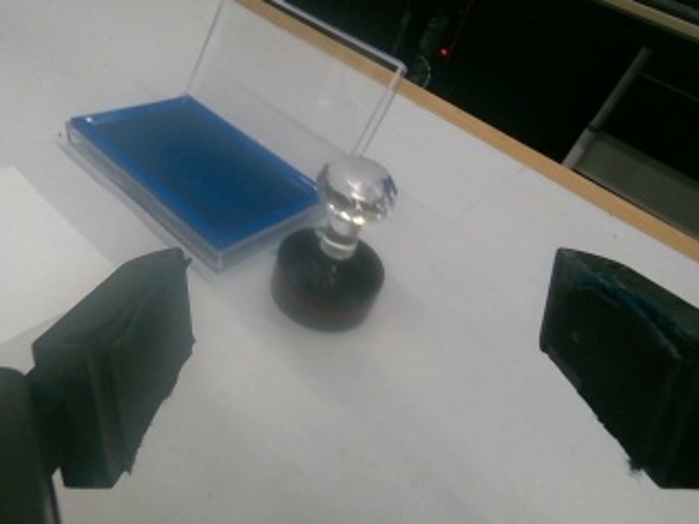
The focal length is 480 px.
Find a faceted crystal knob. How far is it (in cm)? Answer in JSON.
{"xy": [357, 188], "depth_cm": 19.1}
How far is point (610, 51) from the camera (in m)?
1.461
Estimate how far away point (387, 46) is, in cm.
163.7
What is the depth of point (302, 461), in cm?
17.5
